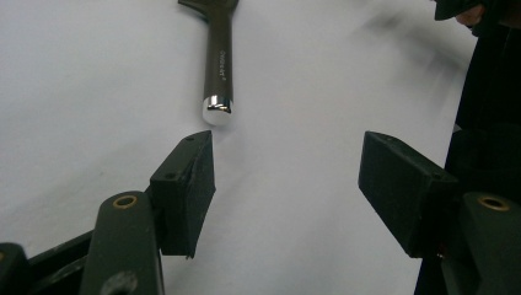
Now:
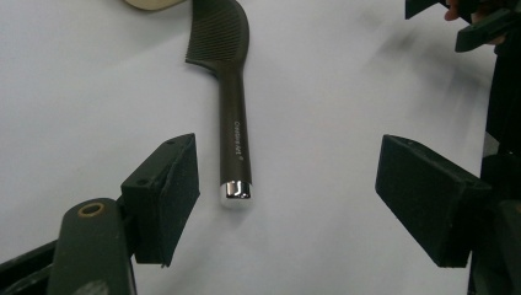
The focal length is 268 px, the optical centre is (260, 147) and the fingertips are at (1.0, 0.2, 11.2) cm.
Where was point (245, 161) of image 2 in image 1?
[227, 82]
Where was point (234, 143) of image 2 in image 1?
[219, 67]
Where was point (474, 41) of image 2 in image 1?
[452, 9]
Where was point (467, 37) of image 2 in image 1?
[445, 5]
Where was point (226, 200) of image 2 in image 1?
[207, 113]
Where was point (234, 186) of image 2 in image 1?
[215, 99]
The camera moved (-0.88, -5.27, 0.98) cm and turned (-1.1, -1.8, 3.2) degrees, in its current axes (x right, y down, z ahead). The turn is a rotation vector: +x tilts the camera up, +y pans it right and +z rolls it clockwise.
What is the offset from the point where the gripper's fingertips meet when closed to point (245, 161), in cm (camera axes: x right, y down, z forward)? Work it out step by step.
Same point in image 1: (227, 82)
Lens distortion: small
With the camera's turn undone = (227, 82) rotated by (1.1, 1.8, -3.2) degrees = (232, 78)
Disparity in y = 78 - 161 = -83 px
Pixels from centre = 78 - 147 = -69 px
Depth = (focal length · move down - pixels from centre · move ahead) / disparity = (268 · (-5.27) - (-69) · 0.98) / (-83) = (-1412.36 - (-67.62)) / (-83) = -1344.74 / (-83) = 16.2 cm
Right of the camera = (x - centre x) · depth / focal length = (245 - 260) · 16.2 / 268 = -0.9 cm
Down from the camera = (y - centre y) · depth / focal length = (161 - 147) · 16.2 / 268 = 0.8 cm
From the fingertips = (right, down, depth) - fingertips = (-0.9, 0.8, 16.2) - (1.0, 0.2, 11.2) = (-1.9, 0.6, 5.0) cm
Between the fingers? no
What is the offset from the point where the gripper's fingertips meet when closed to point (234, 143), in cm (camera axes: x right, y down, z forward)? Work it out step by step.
Same point in image 1: (219, 67)
Lens distortion: small
With the camera's turn undone = (219, 67) rotated by (1.1, 1.8, -3.2) degrees = (223, 64)
Disparity in y = 64 - 143 = -79 px
Pixels from centre = 64 - 147 = -83 px
Depth = (focal length · move down - pixels from centre · move ahead) / disparity = (268 · (-5.27) - (-83) · 0.98) / (-79) = (-1412.36 - (-81.34)) / (-79) = -1331.02 / (-79) = 16.8 cm
Right of the camera = (x - centre x) · depth / focal length = (234 - 260) · 16.8 / 268 = -1.6 cm
Down from the camera = (y - centre y) · depth / focal length = (143 - 147) · 16.8 / 268 = -0.3 cm
From the fingertips = (right, down, depth) - fingertips = (-1.6, -0.3, 16.8) - (1.0, 0.2, 11.2) = (-2.6, -0.5, 5.6) cm
Between the fingers? no
